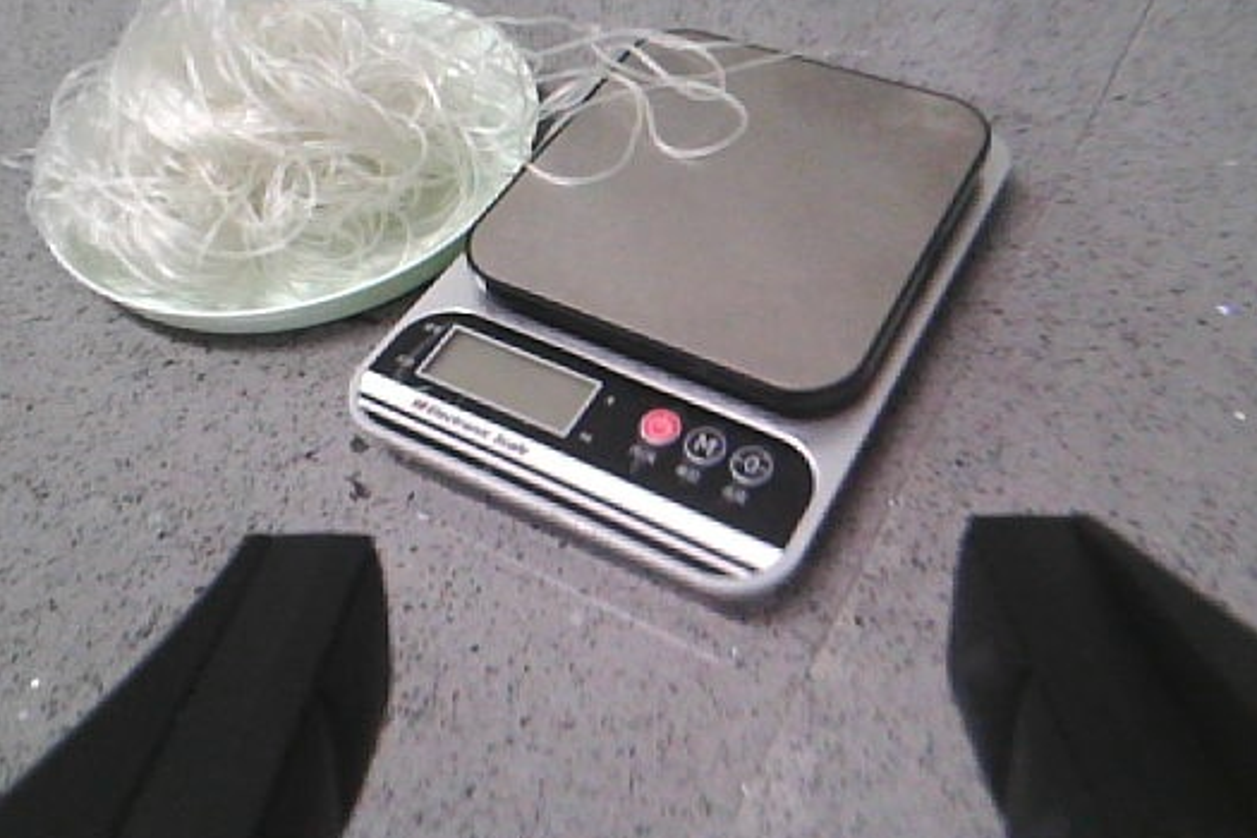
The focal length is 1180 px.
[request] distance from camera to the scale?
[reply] About 13.9 inches
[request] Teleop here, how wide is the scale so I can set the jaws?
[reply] About 5.6 inches
